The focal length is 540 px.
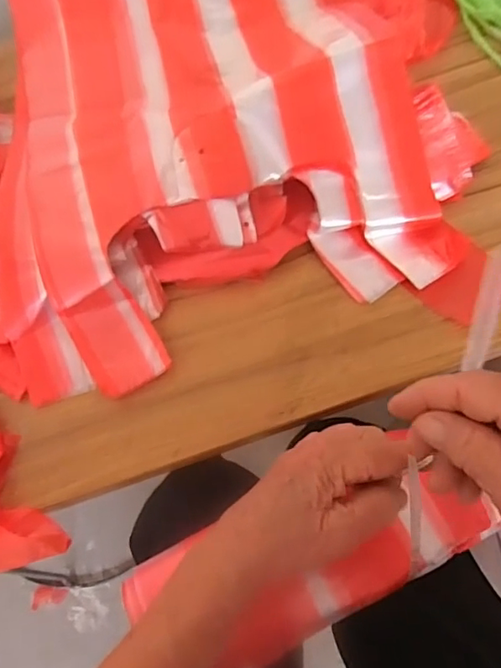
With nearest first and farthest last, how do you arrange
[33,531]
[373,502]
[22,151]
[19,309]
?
[373,502] → [33,531] → [19,309] → [22,151]

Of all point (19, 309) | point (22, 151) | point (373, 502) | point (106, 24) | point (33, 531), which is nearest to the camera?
point (373, 502)

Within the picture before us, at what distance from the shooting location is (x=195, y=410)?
39.7cm

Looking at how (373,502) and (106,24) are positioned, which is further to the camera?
(106,24)

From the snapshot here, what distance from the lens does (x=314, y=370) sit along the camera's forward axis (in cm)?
40.4

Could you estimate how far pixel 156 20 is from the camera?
1.759ft

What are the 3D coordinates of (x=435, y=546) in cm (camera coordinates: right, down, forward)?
(12.2, 14.0, 33.5)

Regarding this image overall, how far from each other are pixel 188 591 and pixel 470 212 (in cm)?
35.9

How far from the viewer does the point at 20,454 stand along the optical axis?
40.1cm

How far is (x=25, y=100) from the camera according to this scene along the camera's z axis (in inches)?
20.90

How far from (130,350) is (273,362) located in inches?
4.30

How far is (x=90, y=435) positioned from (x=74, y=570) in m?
0.482

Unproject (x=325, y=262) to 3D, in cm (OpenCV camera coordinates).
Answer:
(5.9, -5.2, 43.6)

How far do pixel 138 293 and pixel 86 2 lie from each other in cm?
30.1

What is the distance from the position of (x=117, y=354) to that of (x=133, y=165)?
0.457 ft

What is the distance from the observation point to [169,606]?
0.825 feet

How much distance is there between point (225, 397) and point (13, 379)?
0.166 m

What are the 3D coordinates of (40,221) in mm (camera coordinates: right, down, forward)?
(-157, -80, 427)

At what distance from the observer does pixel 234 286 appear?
1.449 ft

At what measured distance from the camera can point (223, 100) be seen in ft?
1.391

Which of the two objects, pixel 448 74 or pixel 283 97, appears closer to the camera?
pixel 283 97

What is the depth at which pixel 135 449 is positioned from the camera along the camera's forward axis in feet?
1.274

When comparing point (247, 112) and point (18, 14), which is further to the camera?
point (18, 14)
